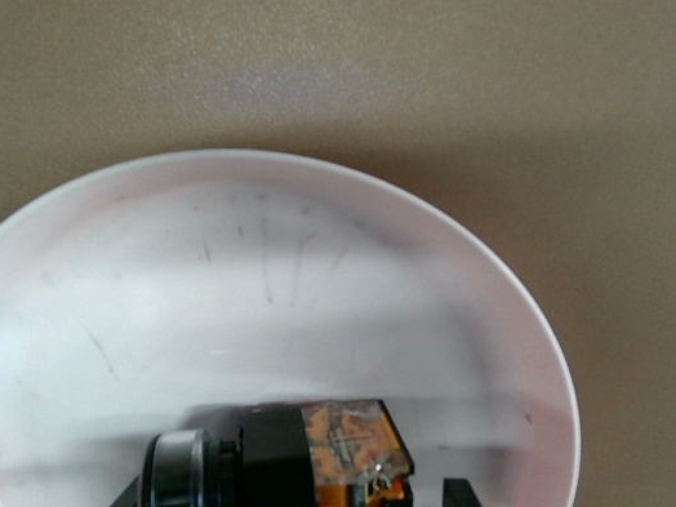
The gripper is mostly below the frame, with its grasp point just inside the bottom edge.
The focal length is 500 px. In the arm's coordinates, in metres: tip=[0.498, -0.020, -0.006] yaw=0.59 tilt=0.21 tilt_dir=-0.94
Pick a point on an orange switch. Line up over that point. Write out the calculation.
Orange switch: pixel (274, 496)
Spot straight below the gripper: (308, 492)
Offset right in the image ≈ -0.006 m
Offset up in the image ≈ 0.027 m
Image right, in the arm's axes = (cos(yaw), sin(yaw)) = (cos(0.59), sin(0.59)) = (0.831, 0.556)
Image up, in the arm's axes = (-sin(yaw), cos(yaw)) = (-0.556, 0.831)
Move = offset right × image right + offset up × image up = -0.006 × (0.831, 0.556) + 0.027 × (-0.556, 0.831) = (-0.020, 0.019) m
Target = tip + move = (0.498, -0.020) + (-0.020, 0.019) = (0.478, -0.001) m
Distance to move = √((-0.020)² + 0.019²) = 0.028 m
Lined up before moving (within 0.02 m)? 0.028 ≥ 0.02, so no
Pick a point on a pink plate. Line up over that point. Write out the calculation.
Pink plate: pixel (248, 283)
Spot straight below the gripper: (308, 492)
Offset right in the image ≈ -0.014 m
Offset up in the image ≈ 0.072 m
Image right, in the arm's axes = (cos(yaw), sin(yaw)) = (cos(0.59), sin(0.59)) = (0.831, 0.556)
Image up, in the arm's axes = (-sin(yaw), cos(yaw)) = (-0.556, 0.831)
Move = offset right × image right + offset up × image up = -0.014 × (0.831, 0.556) + 0.072 × (-0.556, 0.831) = (-0.052, 0.052) m
Target = tip + move = (0.498, -0.020) + (-0.052, 0.052) = (0.446, 0.032) m
Distance to move = √((-0.052)² + 0.052²) = 0.074 m
Lined up before moving (within 0.02 m)? 0.074 ≥ 0.02, so no
